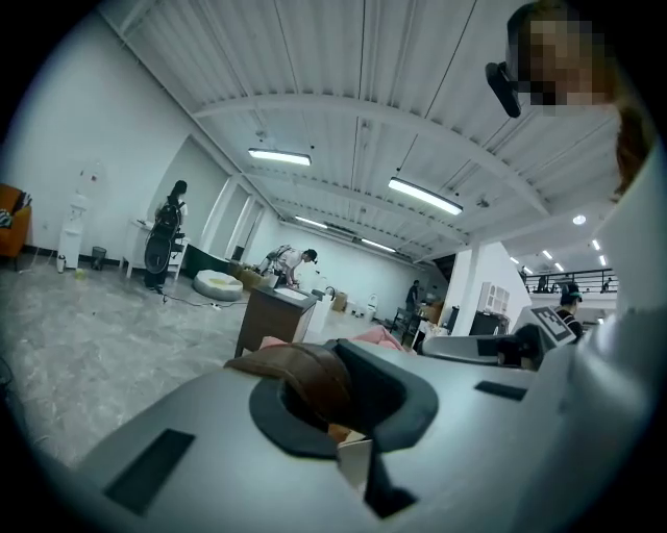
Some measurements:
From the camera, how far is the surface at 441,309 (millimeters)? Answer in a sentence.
The surface at 441,309 is at a depth of 3369 mm.
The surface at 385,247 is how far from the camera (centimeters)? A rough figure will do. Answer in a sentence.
In this image, the depth of the surface at 385,247 is roughly 446 cm.
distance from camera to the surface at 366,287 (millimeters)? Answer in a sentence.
Along the camera's viewing axis, the surface at 366,287 is 4639 mm out.
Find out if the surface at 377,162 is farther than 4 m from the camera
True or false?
False
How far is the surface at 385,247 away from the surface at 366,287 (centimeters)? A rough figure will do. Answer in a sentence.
distance from the surface at 385,247 to the surface at 366,287 is roughly 133 cm
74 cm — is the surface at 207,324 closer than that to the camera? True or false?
False
